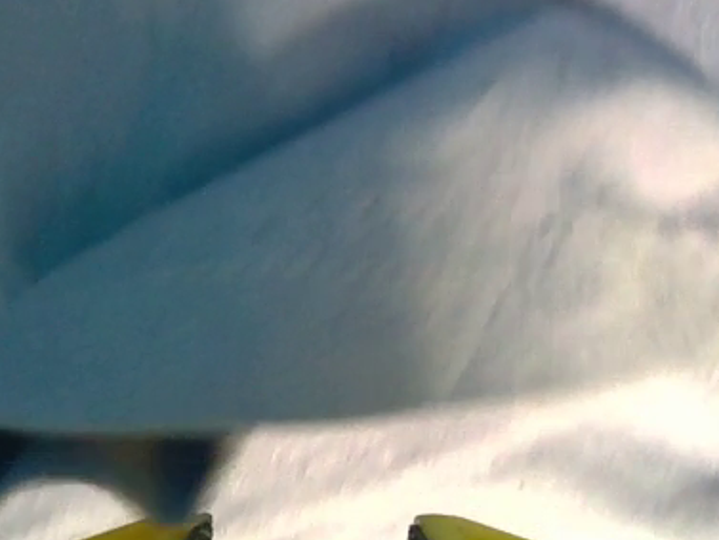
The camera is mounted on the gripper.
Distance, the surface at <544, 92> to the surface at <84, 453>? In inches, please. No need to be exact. 3 inches.
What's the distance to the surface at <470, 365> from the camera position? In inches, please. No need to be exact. 4 inches.
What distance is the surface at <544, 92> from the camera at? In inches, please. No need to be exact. 4 inches.
